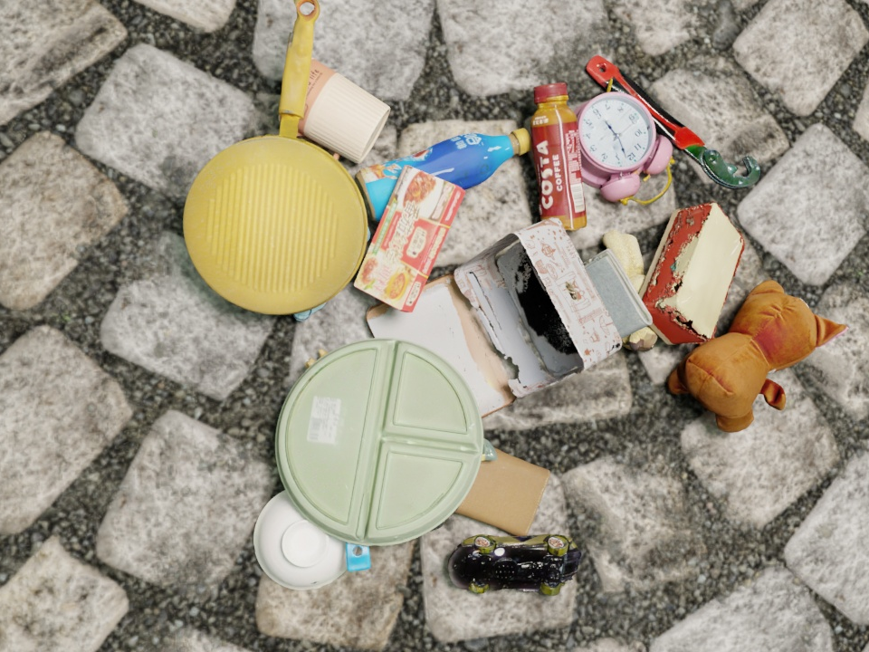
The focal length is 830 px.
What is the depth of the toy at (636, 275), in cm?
103.5
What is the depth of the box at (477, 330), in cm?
97.7
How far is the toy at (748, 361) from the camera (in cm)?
102.0
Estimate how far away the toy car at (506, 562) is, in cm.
96.4
